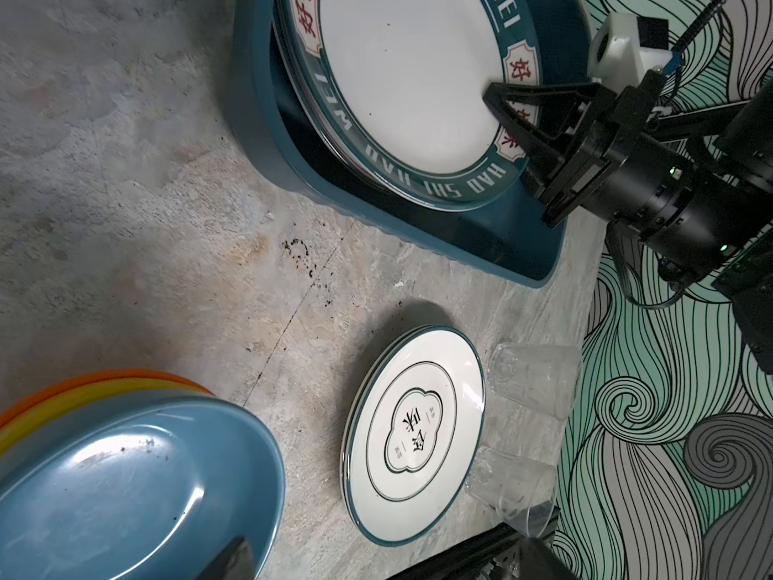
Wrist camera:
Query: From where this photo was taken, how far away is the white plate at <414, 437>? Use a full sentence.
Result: The estimated depth of the white plate at <414, 437> from the camera is 373 millimeters.
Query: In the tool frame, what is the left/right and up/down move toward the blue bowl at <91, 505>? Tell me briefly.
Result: It's 117 millimeters left and 35 millimeters down.
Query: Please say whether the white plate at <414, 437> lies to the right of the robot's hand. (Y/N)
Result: Y
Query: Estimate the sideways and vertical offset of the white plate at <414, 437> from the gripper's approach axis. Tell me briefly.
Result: Move 34 millimeters right and 160 millimeters down.
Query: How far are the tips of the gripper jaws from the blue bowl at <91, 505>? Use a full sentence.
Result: The straight-line distance between the gripper tips and the blue bowl at <91, 505> is 131 millimeters.
